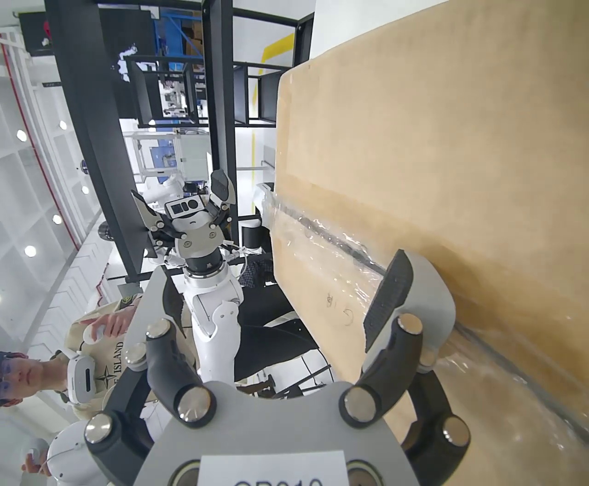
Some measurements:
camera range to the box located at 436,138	0.09 m
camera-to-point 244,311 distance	0.87 m
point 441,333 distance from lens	0.07 m
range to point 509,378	0.08 m
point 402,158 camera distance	0.11 m
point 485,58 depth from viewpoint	0.07 m
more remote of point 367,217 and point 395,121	Point 367,217
